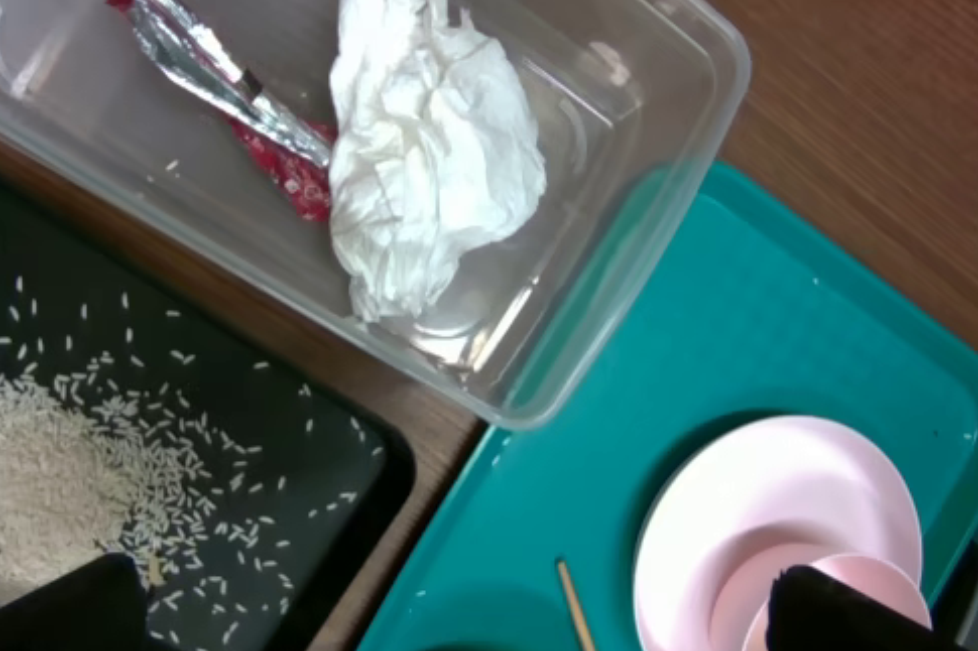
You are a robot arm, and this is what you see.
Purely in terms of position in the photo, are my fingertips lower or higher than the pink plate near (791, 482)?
lower

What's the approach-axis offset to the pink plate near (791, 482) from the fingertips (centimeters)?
24.5

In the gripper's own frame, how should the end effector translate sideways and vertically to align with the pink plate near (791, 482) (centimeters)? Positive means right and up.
[19.6, -16.2]

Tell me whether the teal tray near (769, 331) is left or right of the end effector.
right

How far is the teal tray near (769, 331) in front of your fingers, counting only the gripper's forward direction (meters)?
0.285

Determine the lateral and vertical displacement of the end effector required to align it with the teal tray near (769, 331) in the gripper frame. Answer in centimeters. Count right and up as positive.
[18.3, -8.2]

